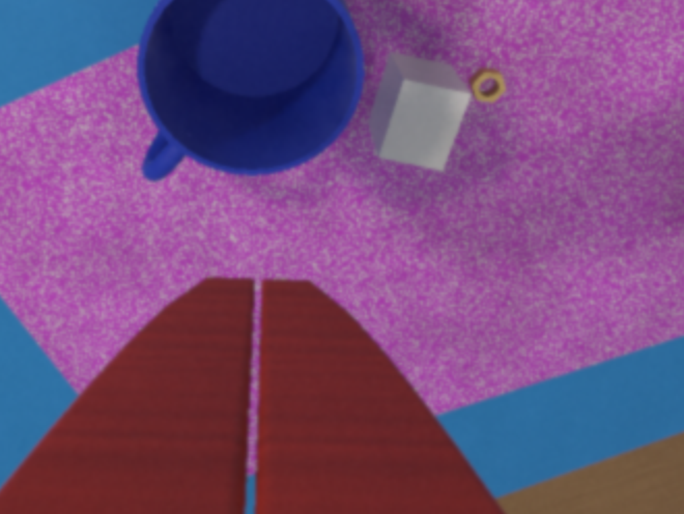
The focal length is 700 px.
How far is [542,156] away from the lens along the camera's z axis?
16.08 inches

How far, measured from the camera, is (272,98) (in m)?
0.362

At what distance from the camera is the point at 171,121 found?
292mm

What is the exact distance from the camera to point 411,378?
1.633 feet
